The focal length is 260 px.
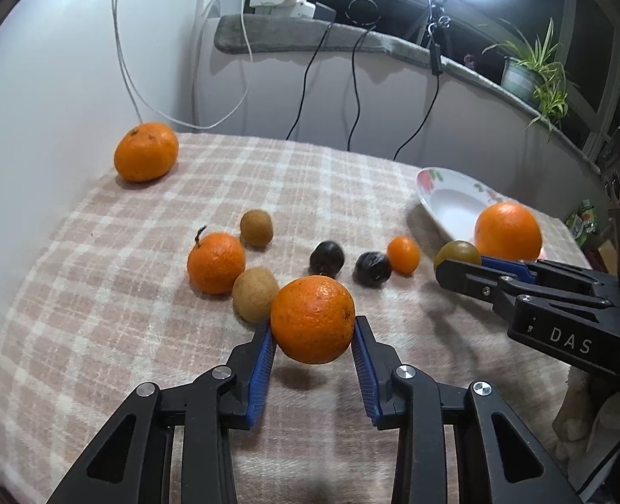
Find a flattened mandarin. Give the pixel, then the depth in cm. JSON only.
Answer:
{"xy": [146, 151], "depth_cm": 19.7}

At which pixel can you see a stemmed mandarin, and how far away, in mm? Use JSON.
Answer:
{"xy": [216, 263], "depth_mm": 135}

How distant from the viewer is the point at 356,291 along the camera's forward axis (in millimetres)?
170

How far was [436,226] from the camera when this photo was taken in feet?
0.798

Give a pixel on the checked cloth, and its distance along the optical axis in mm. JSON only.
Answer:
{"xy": [107, 271], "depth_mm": 141}

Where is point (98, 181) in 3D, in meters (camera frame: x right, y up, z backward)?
(-0.238, 0.080, -0.212)

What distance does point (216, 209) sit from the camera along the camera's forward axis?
0.680 feet

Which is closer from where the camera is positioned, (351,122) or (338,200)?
(338,200)

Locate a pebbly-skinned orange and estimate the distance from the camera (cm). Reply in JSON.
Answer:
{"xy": [313, 320], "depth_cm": 9.5}

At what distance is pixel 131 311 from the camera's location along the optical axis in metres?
0.127

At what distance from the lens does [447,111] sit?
426mm

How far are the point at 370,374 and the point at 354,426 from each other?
0.173 ft

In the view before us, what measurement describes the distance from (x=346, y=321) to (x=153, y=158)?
0.228 metres

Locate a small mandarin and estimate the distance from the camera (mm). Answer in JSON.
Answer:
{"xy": [403, 254], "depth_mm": 183}

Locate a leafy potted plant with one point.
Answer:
(530, 73)

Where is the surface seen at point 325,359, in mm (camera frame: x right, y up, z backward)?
(6, -44, -99)

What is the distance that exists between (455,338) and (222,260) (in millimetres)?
158

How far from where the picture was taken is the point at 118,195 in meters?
0.203

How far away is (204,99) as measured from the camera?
427 mm

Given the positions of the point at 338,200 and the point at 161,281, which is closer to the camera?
the point at 161,281

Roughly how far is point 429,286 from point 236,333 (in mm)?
142

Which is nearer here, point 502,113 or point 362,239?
point 362,239

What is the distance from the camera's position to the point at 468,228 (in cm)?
24.4
